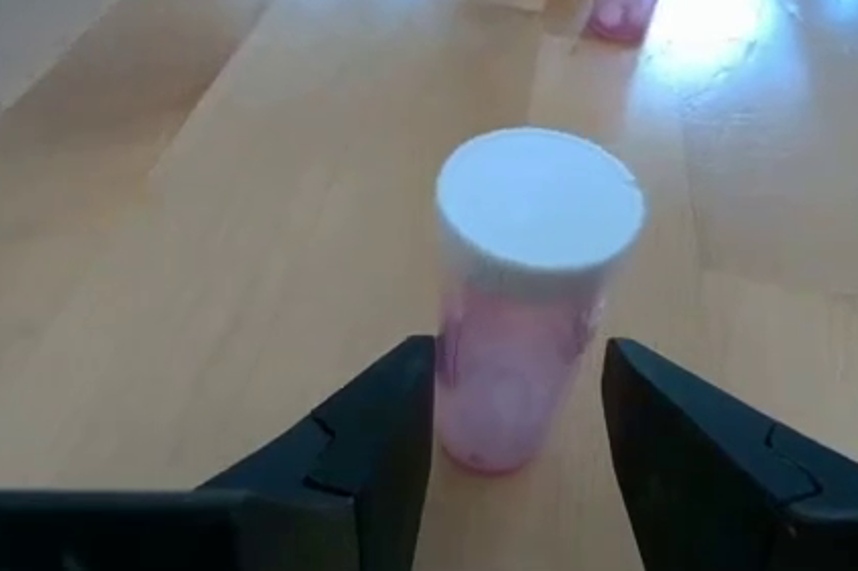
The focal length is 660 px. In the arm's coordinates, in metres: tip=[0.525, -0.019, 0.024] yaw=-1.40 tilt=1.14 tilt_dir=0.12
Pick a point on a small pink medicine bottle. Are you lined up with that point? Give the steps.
Small pink medicine bottle: at (535, 196)
Spot straight below the gripper: (523, 370)
Offset right in the image ≈ -0.004 m
Offset up in the image ≈ 0.002 m
Image right, in the arm's axes = (cos(yaw), sin(yaw)) = (cos(-1.40), sin(-1.40)) = (0.170, -0.985)
Image up, in the arm's axes = (-sin(yaw), cos(yaw)) = (0.985, 0.170)
Move = offset right × image right + offset up × image up = -0.004 × (0.170, -0.985) + 0.002 × (0.985, 0.170) = (0.001, 0.004) m
Goal = tip + move = (0.525, -0.019) + (0.001, 0.004) = (0.526, -0.015) m
Length of the move = √(0.001² + 0.004²) = 0.004 m
Lined up (within 0.02 m)? 0.004 < 0.02, so yes
